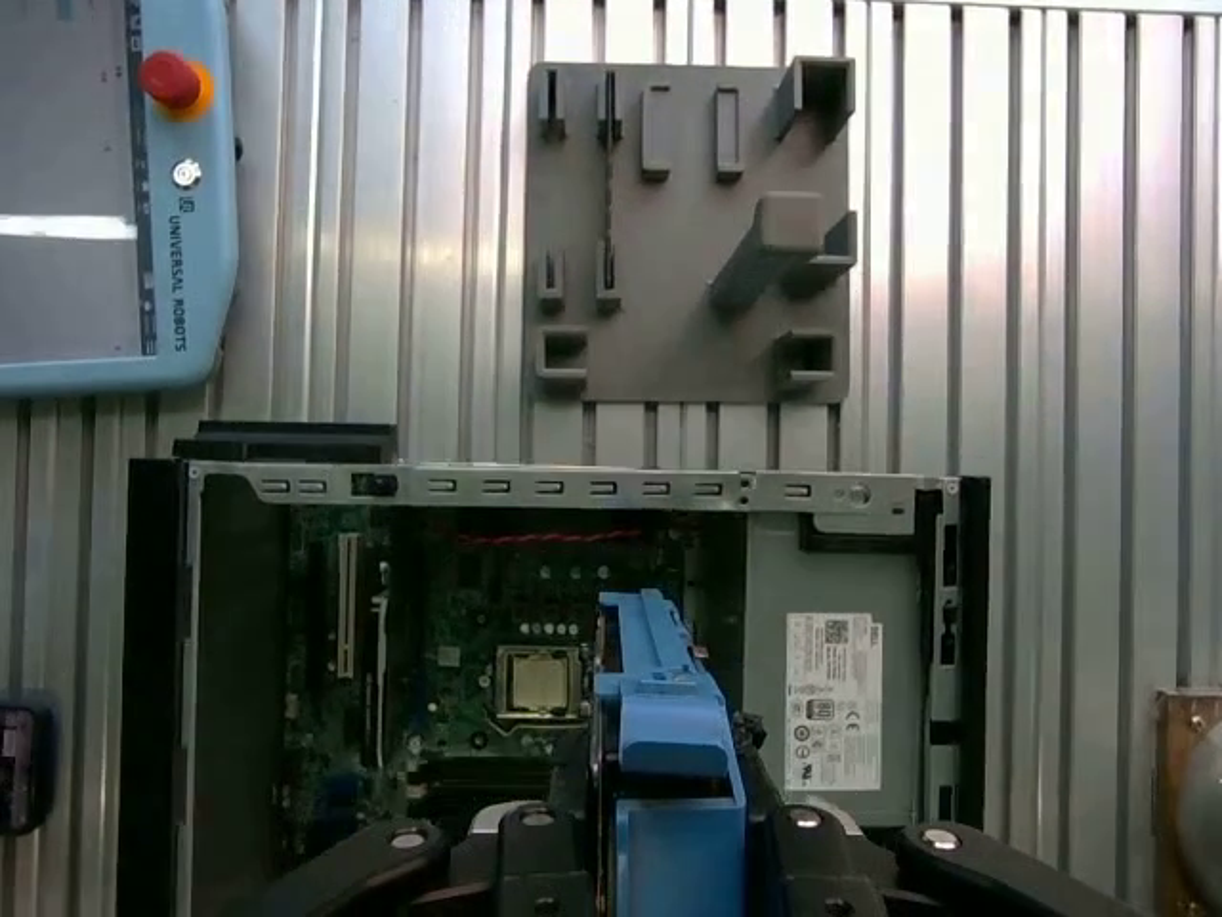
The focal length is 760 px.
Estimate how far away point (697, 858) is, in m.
0.118
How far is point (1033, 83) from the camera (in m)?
0.499
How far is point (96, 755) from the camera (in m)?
0.471
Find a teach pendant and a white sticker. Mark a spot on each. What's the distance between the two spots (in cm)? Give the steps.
Teach pendant: at (105, 191), depth ≈ 44.4 cm
White sticker: at (841, 667), depth ≈ 33.0 cm
Offset in the image plane ≈ 47.4 cm
Depth offset = 44.4 − 33.0 = 11.4 cm
Straight-line distance = √(offset in the image plane² + depth offset²) = √(47.4² + 11.4²) = 48.8 cm
